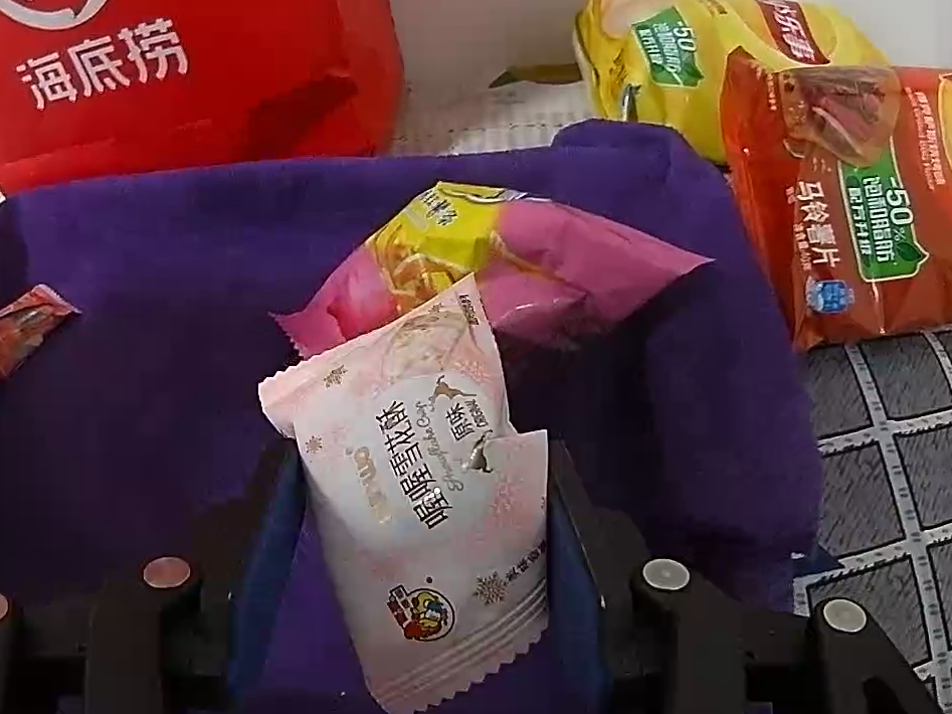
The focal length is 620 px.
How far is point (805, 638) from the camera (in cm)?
6.3
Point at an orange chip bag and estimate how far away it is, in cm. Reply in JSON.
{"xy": [898, 197], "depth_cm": 16.2}
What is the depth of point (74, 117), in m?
0.252
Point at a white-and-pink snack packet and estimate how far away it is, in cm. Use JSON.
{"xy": [429, 487], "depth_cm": 9.8}
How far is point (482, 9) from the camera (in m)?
0.326
